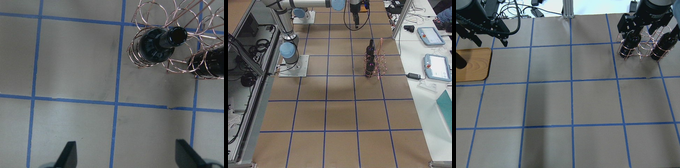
How far left or right of the fingertips is the basket at pixel (x=164, y=10)? Answer: 5.3 inches to the right
How far ahead of your fingertips is the basket at pixel (x=164, y=10), counting only the way the gripper faces? Answer: 12.5 inches
For pointing straight at the basket at pixel (x=164, y=10), is the needed shift up or down in the camera frame? Answer: Up
